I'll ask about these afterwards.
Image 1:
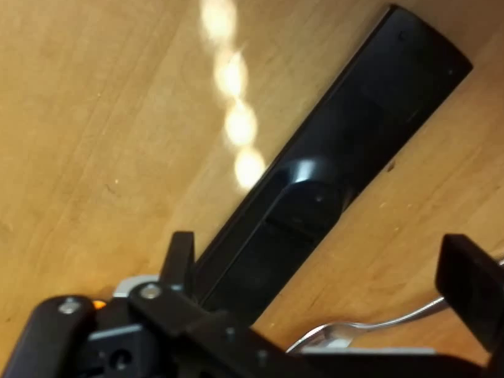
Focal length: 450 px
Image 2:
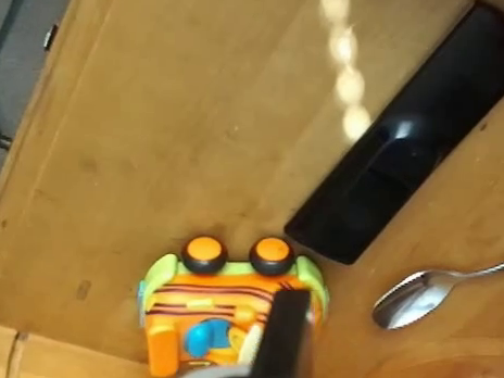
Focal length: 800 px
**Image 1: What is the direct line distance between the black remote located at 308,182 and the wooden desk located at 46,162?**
Between the black remote located at 308,182 and the wooden desk located at 46,162, the distance is 0.133 metres.

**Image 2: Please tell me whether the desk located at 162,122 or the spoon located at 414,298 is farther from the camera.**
Between the desk located at 162,122 and the spoon located at 414,298, the one lying at greater depth is the spoon.

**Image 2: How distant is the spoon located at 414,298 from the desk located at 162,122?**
Straight-line distance, the desk located at 162,122 to the spoon located at 414,298: 0.215 metres.

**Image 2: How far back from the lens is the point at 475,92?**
Relative to the camera, the point at 475,92 sits at a depth of 0.445 metres.

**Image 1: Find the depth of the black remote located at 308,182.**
The camera sees the black remote located at 308,182 at a depth of 0.231 metres.

